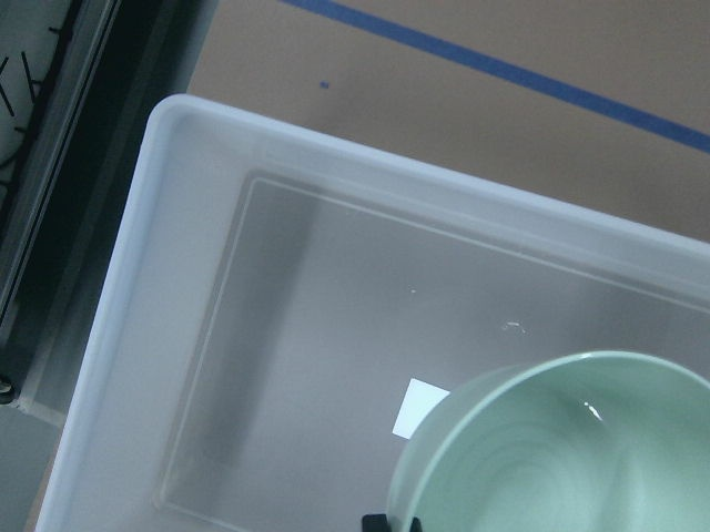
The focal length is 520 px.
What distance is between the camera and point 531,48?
29.6 centimetres

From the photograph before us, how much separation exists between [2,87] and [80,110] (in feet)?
0.58

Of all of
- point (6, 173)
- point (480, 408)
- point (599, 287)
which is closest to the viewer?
point (480, 408)

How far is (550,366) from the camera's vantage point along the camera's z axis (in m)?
0.18

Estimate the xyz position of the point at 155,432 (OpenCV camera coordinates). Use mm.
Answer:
(-118, 97, 306)

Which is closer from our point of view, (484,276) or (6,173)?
(484,276)

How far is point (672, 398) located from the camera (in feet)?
0.64

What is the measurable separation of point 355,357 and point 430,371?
0.146 ft

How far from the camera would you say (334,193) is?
304 millimetres

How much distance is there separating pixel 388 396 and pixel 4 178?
1.13 meters

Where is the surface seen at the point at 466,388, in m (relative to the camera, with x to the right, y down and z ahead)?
(0.042, 0.045, 0.195)

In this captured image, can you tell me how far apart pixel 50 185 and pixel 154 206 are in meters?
1.05

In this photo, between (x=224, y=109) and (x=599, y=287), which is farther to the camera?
(x=599, y=287)

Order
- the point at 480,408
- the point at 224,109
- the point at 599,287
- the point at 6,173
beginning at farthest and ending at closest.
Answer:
the point at 6,173 → the point at 599,287 → the point at 224,109 → the point at 480,408

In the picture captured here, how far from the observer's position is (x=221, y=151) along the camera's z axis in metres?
0.27

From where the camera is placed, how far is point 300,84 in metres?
0.31

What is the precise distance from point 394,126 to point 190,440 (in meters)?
0.22

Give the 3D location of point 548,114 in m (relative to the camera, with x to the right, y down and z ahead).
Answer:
(0.110, -0.088, 0.295)

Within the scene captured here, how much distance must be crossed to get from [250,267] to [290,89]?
4.29 inches

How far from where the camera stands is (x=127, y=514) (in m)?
0.29

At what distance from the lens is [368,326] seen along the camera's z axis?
0.30 metres

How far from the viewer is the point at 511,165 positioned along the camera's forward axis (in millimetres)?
297

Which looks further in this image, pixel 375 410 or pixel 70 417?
pixel 375 410
